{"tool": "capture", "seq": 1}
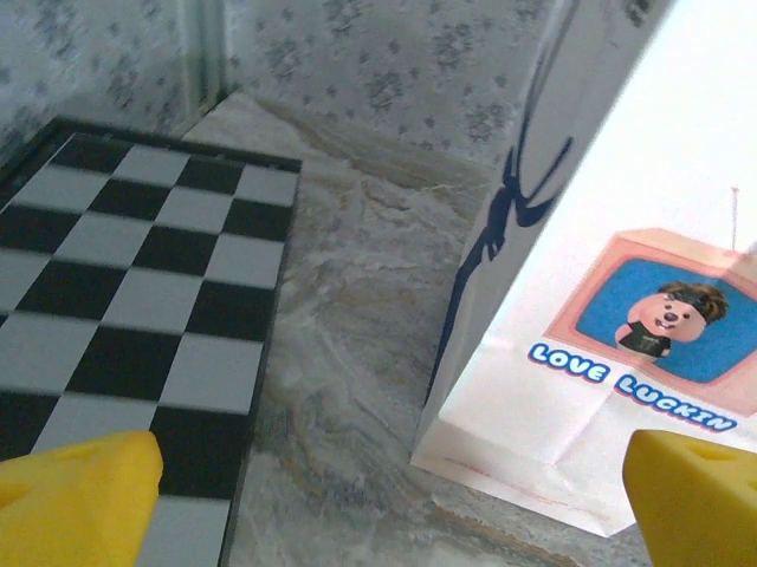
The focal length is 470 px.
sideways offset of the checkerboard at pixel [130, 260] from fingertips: 0.146 metres left
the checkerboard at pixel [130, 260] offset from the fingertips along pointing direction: 0.170 metres
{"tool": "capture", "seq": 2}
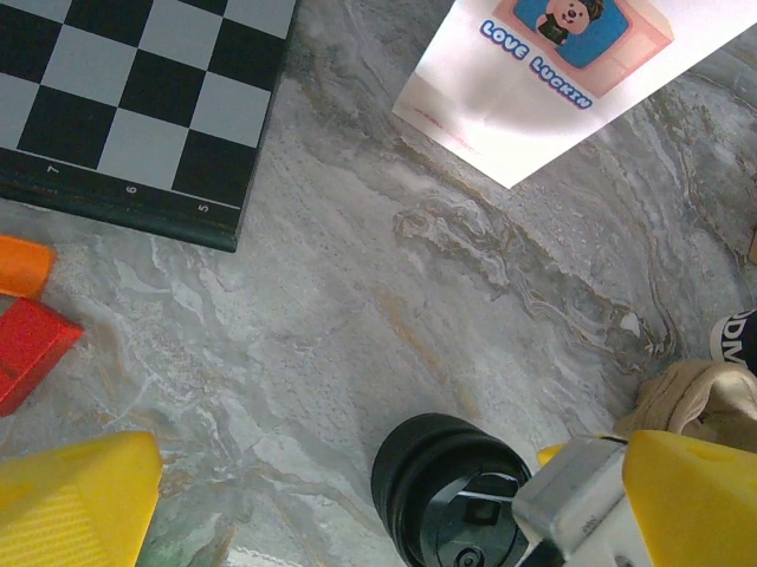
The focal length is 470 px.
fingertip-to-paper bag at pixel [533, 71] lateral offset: 0.082 metres right
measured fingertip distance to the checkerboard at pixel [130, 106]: 0.268 metres
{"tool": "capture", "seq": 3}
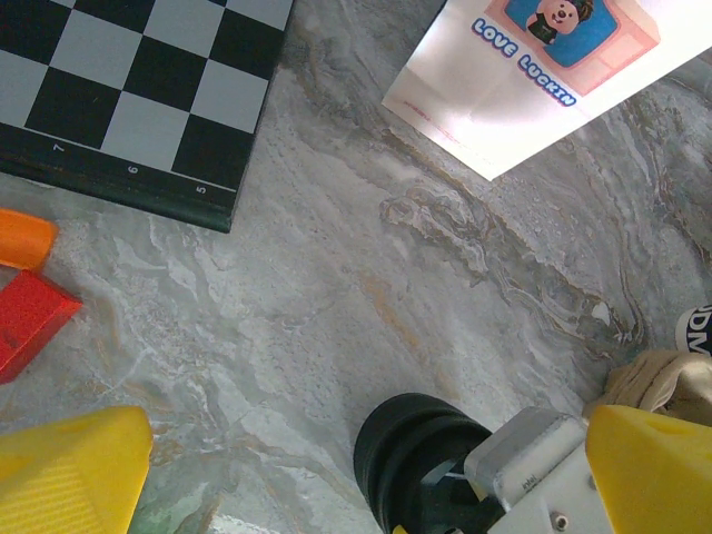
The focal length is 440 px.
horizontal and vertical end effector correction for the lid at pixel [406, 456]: 0.024 metres right and 0.136 metres down
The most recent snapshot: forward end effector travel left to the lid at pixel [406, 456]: 0.112 metres
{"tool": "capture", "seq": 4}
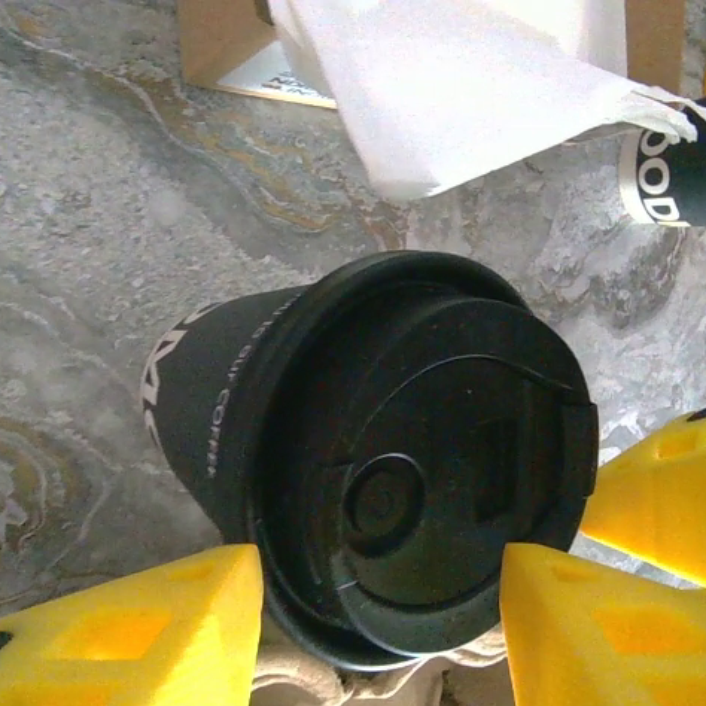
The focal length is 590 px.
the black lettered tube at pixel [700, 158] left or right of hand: right
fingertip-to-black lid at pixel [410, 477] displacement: 0.006 metres right, 0.003 metres up and 0.022 metres forward
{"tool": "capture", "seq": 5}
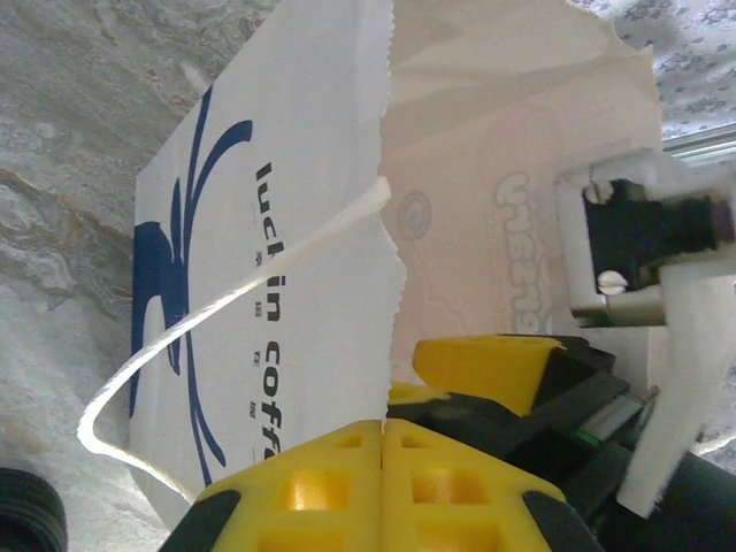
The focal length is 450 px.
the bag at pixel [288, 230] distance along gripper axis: 0.052 metres
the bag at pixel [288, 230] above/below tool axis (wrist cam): 0.028 metres up
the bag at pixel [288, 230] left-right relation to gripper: left
